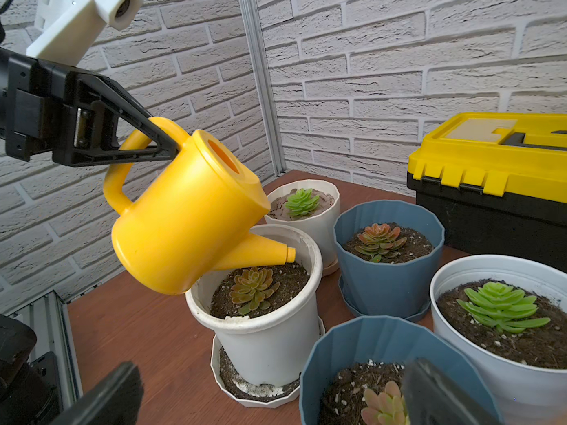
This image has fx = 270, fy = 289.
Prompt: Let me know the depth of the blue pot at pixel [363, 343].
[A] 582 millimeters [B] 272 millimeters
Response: B

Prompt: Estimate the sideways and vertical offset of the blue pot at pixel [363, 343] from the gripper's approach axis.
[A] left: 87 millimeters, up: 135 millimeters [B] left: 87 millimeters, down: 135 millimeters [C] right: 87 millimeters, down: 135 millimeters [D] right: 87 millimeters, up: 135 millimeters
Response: C

